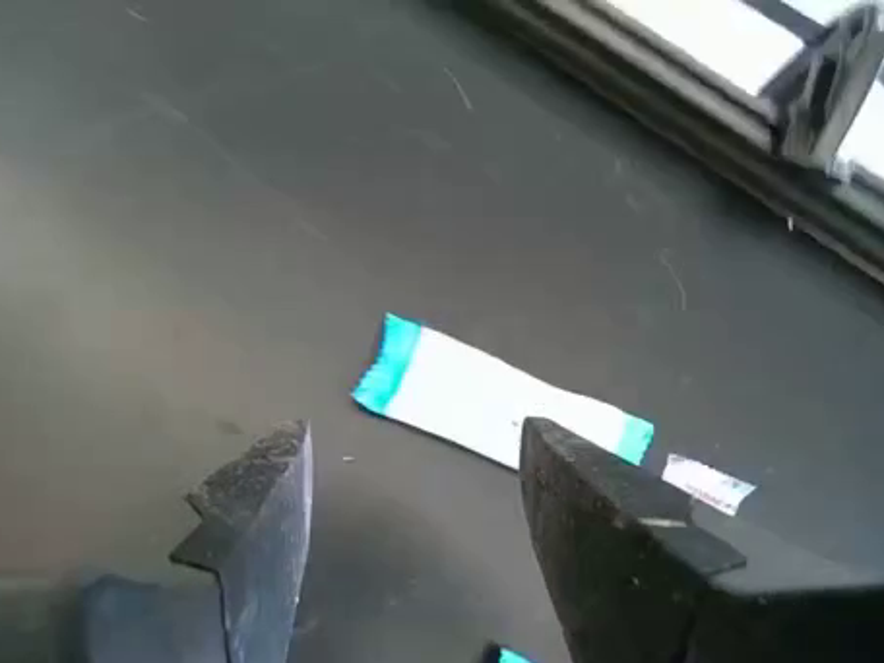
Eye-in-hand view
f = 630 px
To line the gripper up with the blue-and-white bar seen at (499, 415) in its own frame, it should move 4 cm to the right and 4 cm down.
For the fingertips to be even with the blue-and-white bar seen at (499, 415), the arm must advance 9 cm.
